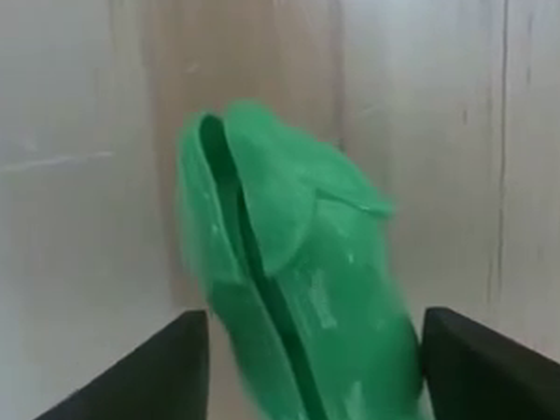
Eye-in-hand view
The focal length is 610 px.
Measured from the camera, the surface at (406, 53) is 4 in away.
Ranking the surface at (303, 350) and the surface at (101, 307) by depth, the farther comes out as the surface at (101, 307).
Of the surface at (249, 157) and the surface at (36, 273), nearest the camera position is the surface at (249, 157).
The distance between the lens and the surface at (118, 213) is 5 in.
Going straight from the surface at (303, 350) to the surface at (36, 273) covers 2 in.
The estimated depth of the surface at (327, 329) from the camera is 4 in.
